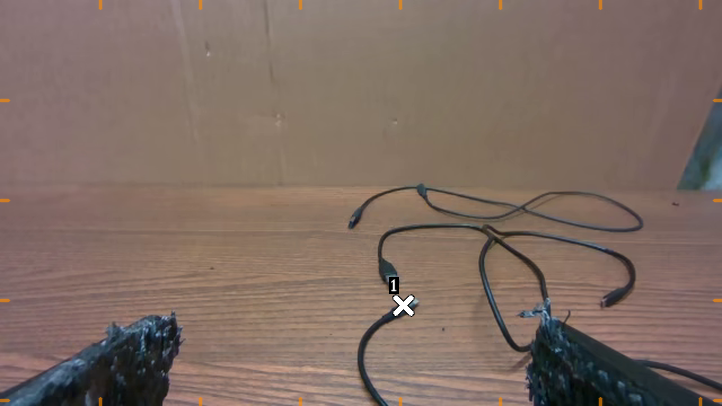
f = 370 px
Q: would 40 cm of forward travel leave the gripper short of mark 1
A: no
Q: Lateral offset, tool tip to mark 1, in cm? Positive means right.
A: +4.3
